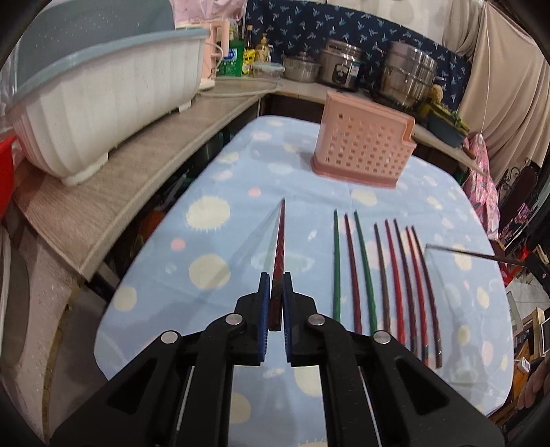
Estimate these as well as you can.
<question>distance from camera to the surface at (282,43), in inches? Roughly is fine.</question>
<answer>38 in</answer>
<question>Which is at a greater distance from the camera, the blue spotted tablecloth at (213,220) or the surface at (452,166)?</question>
<answer>The surface at (452,166)</answer>
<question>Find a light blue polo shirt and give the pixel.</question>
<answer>No light blue polo shirt in this image</answer>
<question>Tell me if the surface at (100,150) is nearer to the camera than 4 in.</question>
<answer>Nope</answer>
